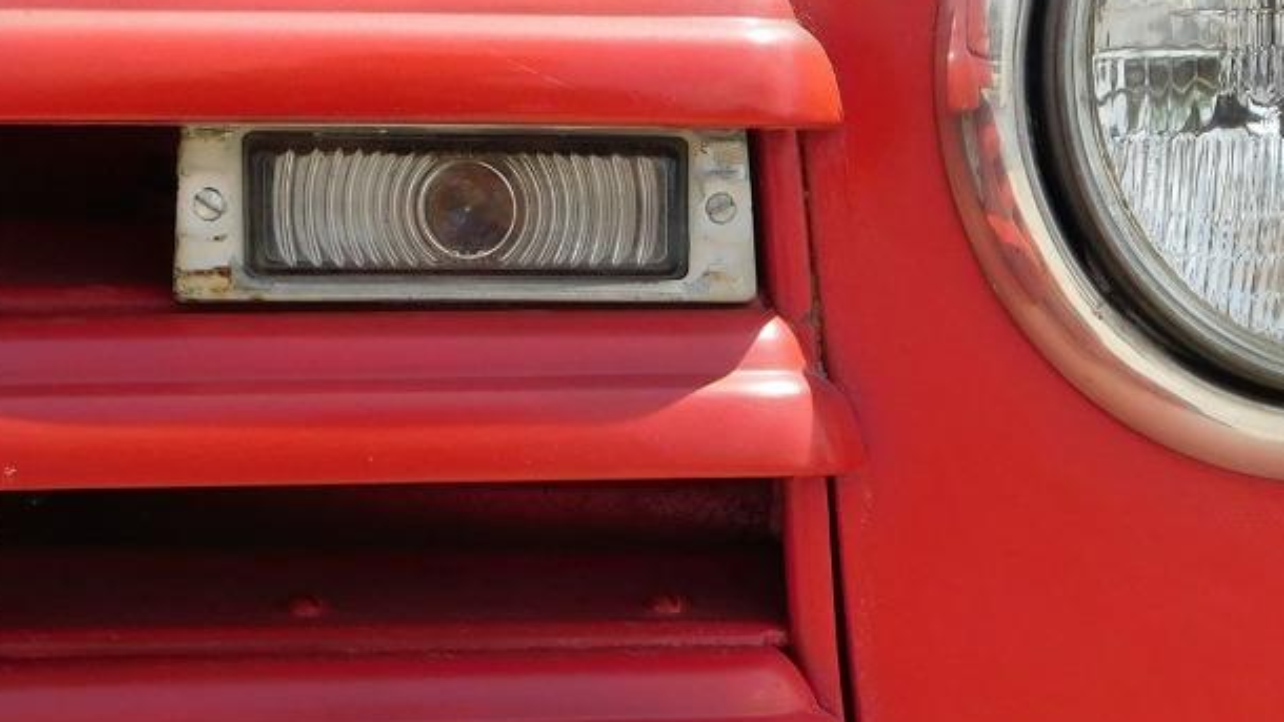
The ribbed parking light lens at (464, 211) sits 34.7 in from the camera.
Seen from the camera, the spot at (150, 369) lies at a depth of 33.7 in.
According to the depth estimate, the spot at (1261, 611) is 35.7 in from the camera.
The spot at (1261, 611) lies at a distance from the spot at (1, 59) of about 13.4 in.
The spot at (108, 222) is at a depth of 35.7 in.
